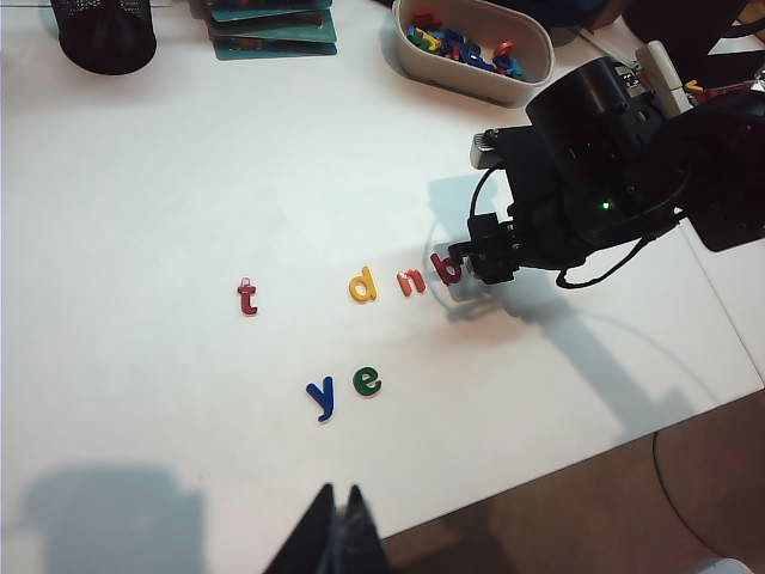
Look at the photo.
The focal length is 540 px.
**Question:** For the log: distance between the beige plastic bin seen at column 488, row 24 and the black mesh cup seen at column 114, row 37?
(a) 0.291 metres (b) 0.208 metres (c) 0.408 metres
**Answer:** c

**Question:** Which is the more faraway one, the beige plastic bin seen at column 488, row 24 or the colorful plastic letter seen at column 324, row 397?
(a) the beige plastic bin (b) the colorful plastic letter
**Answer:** a

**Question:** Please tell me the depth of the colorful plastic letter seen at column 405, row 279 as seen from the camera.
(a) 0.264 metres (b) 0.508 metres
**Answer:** b

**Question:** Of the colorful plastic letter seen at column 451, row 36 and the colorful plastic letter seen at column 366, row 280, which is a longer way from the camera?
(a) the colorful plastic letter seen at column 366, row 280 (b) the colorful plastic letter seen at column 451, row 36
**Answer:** b

